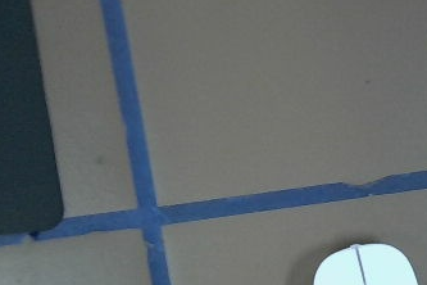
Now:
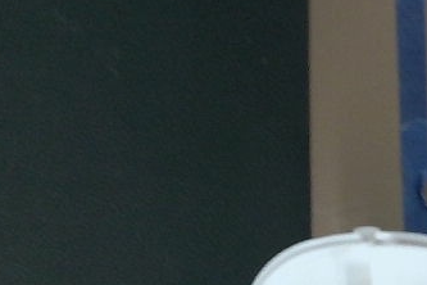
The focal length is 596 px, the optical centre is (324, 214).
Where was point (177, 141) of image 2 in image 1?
out of view
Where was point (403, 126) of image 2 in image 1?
out of view
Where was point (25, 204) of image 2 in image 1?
out of view
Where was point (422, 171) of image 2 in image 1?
out of view
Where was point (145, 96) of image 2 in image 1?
out of view
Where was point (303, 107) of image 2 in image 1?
out of view
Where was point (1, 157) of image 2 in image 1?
out of view
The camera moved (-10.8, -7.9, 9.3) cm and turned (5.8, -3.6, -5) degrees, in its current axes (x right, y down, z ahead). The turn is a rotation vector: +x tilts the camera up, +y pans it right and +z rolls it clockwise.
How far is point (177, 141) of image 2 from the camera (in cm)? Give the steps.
Match in image 1: out of view, so can't triangulate
Estimated depth ~ 19.9 cm
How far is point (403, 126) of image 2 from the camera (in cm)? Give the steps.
Match in image 1: out of view, so can't triangulate
Estimated depth ~ 20.4 cm
